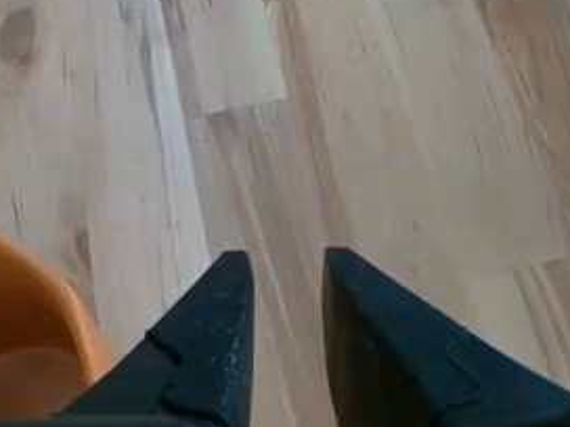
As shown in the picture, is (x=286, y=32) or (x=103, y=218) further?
(x=286, y=32)

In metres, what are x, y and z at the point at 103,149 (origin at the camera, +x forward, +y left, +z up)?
(0.269, 0.074, 0.026)

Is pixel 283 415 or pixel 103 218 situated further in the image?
pixel 103 218

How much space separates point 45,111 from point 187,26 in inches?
2.82

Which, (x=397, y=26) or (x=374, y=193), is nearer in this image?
(x=374, y=193)

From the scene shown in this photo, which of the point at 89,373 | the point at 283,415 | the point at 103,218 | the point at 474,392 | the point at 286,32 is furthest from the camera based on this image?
the point at 286,32

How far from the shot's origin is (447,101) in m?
0.278

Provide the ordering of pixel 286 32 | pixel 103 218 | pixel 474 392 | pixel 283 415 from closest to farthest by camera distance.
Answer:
pixel 474 392, pixel 283 415, pixel 103 218, pixel 286 32

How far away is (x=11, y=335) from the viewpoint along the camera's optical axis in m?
0.221

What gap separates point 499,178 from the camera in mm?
266

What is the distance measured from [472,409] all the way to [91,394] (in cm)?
3.4

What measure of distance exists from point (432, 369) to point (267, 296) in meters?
0.181

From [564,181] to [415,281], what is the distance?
0.070m

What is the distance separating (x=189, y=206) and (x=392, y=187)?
78 millimetres

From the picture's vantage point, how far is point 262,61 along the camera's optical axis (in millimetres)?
284

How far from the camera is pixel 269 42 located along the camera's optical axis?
0.288 meters

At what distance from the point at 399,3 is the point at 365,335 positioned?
241mm

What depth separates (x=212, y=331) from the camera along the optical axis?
2.99 inches

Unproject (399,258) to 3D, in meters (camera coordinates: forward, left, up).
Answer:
(0.255, -0.041, -0.016)

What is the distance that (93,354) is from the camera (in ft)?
0.488

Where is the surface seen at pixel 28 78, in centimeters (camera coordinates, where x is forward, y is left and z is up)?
(28.1, 11.1, 5.8)

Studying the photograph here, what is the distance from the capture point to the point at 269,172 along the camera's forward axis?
26.6 cm

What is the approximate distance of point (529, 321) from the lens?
24.7 cm
